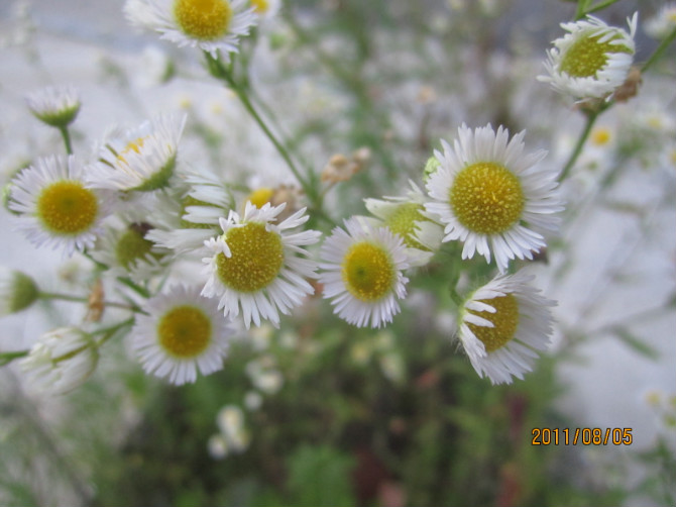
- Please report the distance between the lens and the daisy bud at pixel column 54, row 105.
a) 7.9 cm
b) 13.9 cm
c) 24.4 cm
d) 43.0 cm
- a
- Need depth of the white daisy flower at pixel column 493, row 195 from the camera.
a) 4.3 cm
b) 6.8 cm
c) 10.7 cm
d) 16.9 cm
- b
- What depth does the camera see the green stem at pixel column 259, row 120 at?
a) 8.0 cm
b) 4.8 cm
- a
